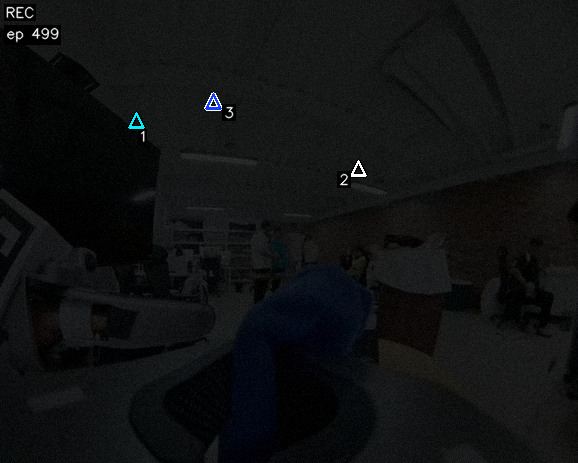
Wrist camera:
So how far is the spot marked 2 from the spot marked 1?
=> 420 cm
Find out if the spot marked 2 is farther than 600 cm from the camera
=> no
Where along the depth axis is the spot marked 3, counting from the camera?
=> 198 cm
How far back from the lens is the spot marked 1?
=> 190 cm
